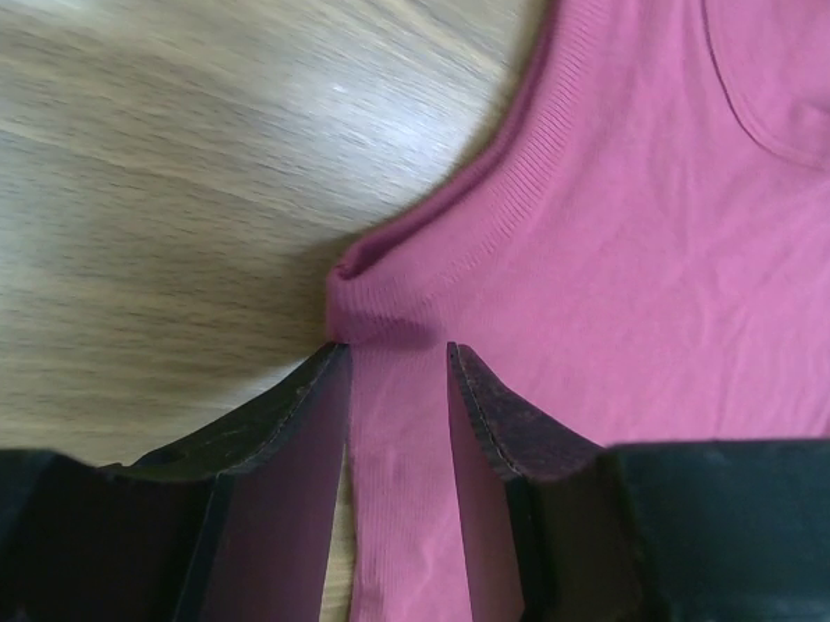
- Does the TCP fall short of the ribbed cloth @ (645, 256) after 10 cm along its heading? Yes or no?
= No
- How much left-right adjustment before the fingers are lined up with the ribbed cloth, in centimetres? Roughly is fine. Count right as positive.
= 9
